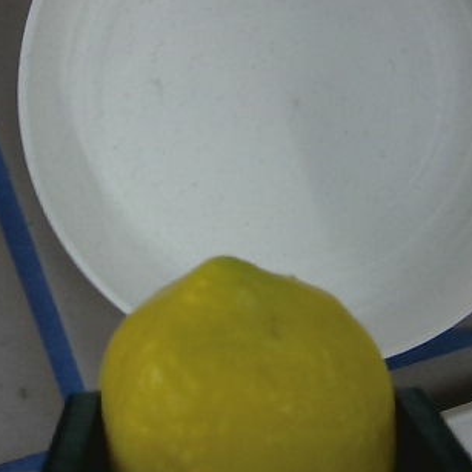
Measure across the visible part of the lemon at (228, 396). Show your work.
Actual size ≈ 5.7 cm
Endpoints: (102, 396), (392, 396)
Apparent size = 392 − 102 = 290 px
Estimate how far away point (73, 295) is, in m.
0.28
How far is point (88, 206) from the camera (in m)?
0.26
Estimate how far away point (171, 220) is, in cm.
27.5
